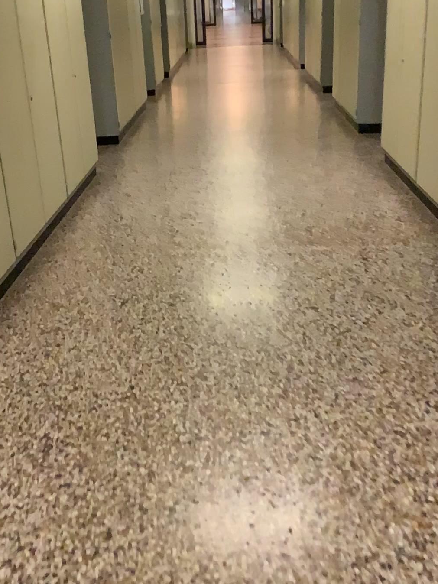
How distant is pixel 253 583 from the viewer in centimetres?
193

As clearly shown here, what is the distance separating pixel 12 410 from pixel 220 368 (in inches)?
33.9

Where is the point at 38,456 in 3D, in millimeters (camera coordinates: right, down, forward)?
(-633, 576, 2463)

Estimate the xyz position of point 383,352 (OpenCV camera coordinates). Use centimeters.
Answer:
(72, 26, 304)

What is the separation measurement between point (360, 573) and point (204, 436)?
775 mm

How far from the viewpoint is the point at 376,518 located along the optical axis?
2.13m

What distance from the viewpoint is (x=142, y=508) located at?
7.25ft

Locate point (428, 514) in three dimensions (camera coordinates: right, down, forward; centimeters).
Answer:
(63, 67, 213)

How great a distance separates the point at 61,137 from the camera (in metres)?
4.83

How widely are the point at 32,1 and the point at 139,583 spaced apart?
3.48 m

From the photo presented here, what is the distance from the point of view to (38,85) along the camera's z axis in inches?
167

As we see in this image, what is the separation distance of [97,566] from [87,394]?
3.00ft

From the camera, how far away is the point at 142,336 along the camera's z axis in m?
3.27

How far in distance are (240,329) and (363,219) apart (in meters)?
1.79

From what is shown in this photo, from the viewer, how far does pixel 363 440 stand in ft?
8.13

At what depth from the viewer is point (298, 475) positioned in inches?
91.4

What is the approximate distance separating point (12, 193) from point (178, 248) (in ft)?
3.51

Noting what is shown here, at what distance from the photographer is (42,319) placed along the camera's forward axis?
3.47 meters
